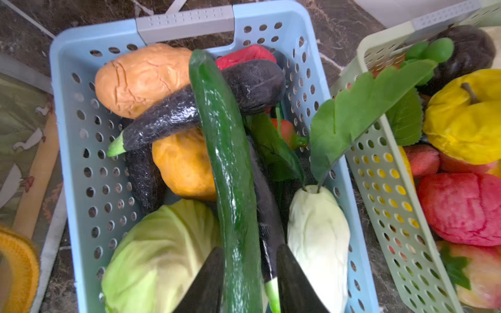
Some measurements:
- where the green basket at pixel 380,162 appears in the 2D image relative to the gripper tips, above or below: above
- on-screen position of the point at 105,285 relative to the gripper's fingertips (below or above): below
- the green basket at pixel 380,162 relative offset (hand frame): 5 inches right, 0 inches up and 4 inches forward
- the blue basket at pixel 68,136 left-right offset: 5 inches left
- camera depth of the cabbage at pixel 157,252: 5 inches
